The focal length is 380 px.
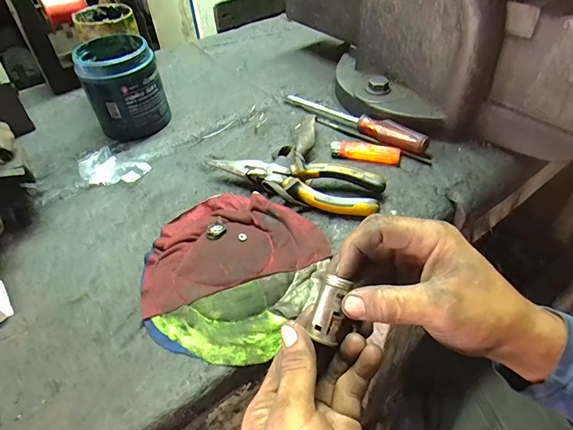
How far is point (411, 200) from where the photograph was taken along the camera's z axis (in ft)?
1.282

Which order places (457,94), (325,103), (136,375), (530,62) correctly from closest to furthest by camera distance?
(136,375), (530,62), (457,94), (325,103)

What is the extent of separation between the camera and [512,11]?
360mm

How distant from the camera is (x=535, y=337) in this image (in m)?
0.237

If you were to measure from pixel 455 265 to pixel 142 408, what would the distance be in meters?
0.238

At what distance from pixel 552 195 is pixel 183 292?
1.095 metres

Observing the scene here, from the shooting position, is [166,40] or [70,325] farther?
[166,40]

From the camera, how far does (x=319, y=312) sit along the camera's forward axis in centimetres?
26.2

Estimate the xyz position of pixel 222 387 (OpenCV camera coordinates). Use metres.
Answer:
(-0.049, 0.131, 0.287)

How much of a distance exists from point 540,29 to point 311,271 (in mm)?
308

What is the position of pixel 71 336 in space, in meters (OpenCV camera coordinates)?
(-0.179, 0.101, 0.313)

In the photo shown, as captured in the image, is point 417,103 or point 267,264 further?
point 417,103

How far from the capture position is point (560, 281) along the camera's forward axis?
115.9cm

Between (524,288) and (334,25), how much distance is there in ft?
3.611

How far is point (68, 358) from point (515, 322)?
1.073 feet

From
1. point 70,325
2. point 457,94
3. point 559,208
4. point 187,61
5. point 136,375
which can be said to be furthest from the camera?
point 559,208

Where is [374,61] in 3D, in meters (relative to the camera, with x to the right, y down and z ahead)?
(0.119, -0.207, 0.507)

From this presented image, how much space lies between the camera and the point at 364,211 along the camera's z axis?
370 mm

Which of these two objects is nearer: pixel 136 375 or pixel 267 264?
pixel 136 375

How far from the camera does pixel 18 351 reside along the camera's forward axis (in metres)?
0.306

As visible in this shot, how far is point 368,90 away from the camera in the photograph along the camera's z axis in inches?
18.98

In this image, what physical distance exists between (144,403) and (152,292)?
3.68 inches

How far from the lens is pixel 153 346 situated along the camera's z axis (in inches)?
11.93
